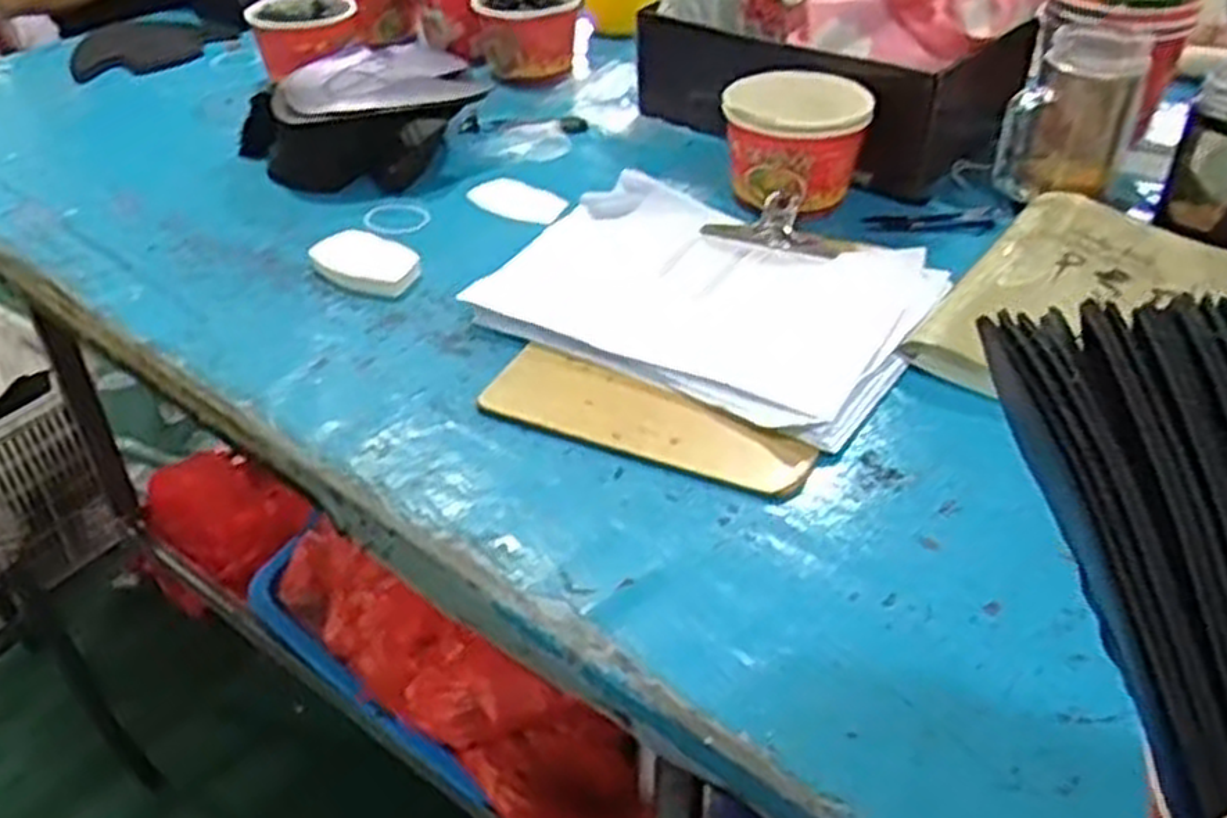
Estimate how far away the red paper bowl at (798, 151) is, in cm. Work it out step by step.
Endpoints: (720, 108), (875, 108)
Actual span ~ 13.1 cm
Apparent span = 875 - 720 = 155 px
Focal length ~ 1060 px
Depth = focal length * actual span / apparent span = 1060 * 13.1 / 155 = 89.6 cm
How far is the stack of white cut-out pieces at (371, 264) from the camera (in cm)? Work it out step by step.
Endpoints: (312, 245), (416, 281)
Actual span ~ 9.0 cm
Apparent span = sqrt((416 - 312)**2 + (281 - 245)**2) = 110 px
Depth = focal length * actual span / apparent span = 1060 * 9.0 / 110 = 86.7 cm
